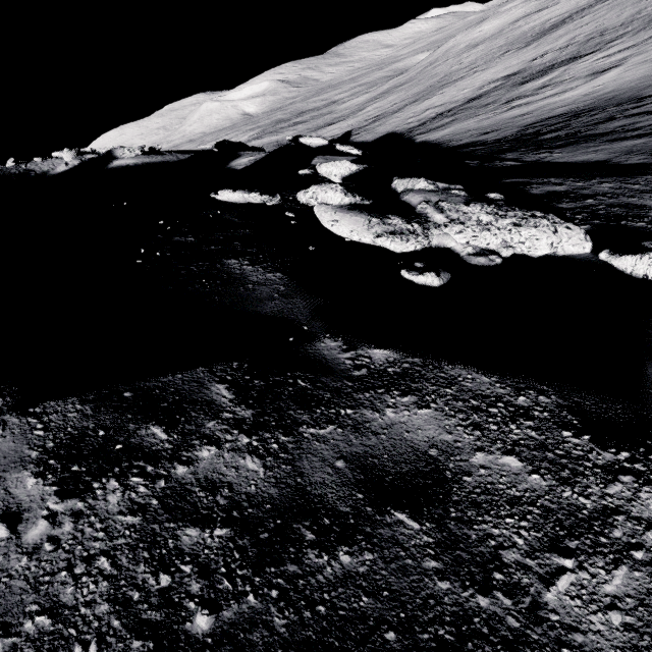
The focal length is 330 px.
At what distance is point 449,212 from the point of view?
197 inches

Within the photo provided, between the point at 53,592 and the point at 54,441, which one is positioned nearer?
the point at 53,592

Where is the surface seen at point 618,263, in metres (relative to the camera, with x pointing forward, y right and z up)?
(4.06, 3.65, 0.78)

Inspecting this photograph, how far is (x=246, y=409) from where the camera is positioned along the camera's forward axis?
201 cm

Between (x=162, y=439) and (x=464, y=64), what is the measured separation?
5832 centimetres

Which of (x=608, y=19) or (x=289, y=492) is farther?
(x=608, y=19)

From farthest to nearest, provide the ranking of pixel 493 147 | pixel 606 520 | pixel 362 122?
1. pixel 362 122
2. pixel 493 147
3. pixel 606 520

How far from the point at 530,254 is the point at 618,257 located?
3.12 ft

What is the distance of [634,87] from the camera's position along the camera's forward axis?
50.5ft

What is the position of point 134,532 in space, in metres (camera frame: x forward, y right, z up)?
(1.45, -0.85, -0.92)

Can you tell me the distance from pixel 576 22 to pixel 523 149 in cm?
3382

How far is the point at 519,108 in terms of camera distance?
68.5ft

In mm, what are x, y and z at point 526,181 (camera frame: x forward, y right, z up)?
(7262, 4459, 3211)

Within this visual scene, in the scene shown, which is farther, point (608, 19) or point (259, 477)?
point (608, 19)

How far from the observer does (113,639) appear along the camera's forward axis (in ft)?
3.85

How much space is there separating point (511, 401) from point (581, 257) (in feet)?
12.0

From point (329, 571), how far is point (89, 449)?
139 centimetres

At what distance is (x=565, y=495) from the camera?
1.63 m

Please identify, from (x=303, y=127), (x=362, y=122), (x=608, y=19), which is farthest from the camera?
(x=303, y=127)

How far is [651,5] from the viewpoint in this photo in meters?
24.2

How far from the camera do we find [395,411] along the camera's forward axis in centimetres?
205

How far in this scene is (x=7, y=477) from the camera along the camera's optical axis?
5.28ft

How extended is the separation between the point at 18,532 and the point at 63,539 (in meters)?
0.21
